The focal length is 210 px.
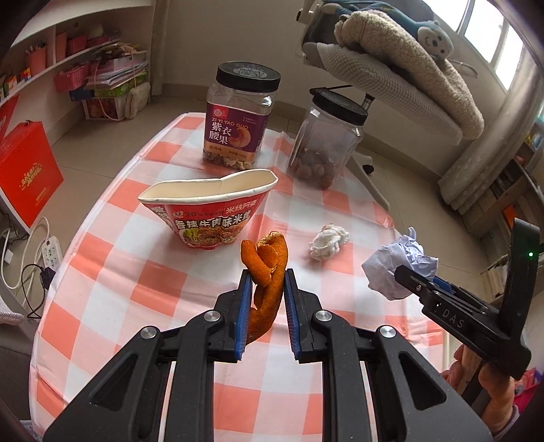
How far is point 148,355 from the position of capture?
0.050 meters

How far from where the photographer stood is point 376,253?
210 mm

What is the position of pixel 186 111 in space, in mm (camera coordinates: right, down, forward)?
(-437, -610, 949)

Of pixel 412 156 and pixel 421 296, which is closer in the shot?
pixel 421 296

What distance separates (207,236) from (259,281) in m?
0.142

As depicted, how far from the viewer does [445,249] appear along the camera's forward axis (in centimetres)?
82.9

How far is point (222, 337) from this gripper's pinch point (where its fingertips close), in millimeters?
64

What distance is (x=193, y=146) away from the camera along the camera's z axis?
362 mm

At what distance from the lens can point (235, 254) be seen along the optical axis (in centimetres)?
25.9

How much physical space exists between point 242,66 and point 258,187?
0.660 feet

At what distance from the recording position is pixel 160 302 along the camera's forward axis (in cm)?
20.1

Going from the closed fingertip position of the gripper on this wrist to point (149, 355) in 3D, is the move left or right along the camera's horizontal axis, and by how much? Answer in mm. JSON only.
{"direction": "left", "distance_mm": 38}

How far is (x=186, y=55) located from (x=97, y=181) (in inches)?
32.70

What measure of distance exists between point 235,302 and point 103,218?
274mm

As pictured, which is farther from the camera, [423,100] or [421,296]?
[423,100]

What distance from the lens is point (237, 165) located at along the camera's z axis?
1.136ft

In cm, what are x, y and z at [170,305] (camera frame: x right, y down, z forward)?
(-10.9, 8.9, 20.4)

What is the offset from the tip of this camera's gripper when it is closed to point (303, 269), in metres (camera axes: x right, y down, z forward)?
(0.048, 0.024, 0.142)

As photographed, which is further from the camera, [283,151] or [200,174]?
[283,151]

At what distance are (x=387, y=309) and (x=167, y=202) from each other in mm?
324

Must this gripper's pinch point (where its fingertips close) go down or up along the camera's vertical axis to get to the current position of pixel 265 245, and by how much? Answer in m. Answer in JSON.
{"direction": "up", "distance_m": 0.023}

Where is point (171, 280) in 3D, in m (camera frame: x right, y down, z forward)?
(-0.112, 0.064, 0.220)

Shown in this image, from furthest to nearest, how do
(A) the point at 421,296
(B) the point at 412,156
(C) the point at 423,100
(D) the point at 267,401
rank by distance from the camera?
(B) the point at 412,156 > (C) the point at 423,100 > (D) the point at 267,401 > (A) the point at 421,296

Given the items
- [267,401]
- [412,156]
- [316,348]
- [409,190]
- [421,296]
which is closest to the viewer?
[316,348]

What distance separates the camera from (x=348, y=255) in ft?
0.992

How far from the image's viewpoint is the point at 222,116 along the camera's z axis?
269mm

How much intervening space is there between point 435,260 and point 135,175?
43.6 centimetres
